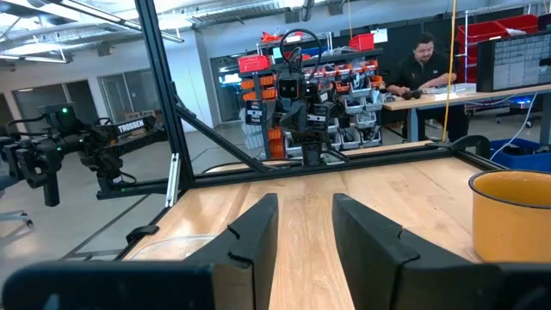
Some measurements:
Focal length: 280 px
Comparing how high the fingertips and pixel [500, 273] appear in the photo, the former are higher.
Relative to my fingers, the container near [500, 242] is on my right.
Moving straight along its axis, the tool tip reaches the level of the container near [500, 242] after 0.16 meters.
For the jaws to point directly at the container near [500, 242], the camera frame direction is down.
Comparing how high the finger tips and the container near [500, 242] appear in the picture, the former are higher.
